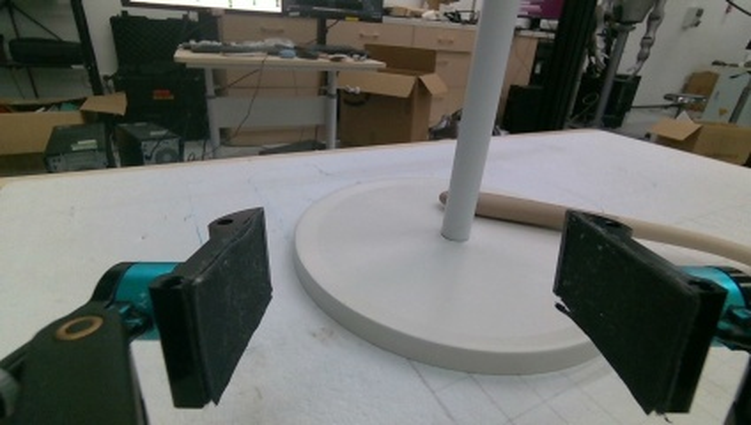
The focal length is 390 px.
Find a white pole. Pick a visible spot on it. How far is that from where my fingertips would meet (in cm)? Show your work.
Where the fingertips would meet: pixel (408, 238), depth ~ 11.4 cm
White pole: pixel (486, 94), depth ~ 21.0 cm
Forward = object depth - fingertip depth = 21.0 - 11.4 = 9.6 cm
Right of the fingertips ~ 5.1 cm
Down from the fingertips ~ -7.2 cm
Straight-line distance = sqrt(forward**2 + right**2 + down**2) = sqrt(9.6**2 + 5.1**2 + (-7.2)**2) = 13.0 cm
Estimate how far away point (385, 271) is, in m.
0.215
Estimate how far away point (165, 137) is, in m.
1.521
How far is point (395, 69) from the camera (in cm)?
257.5
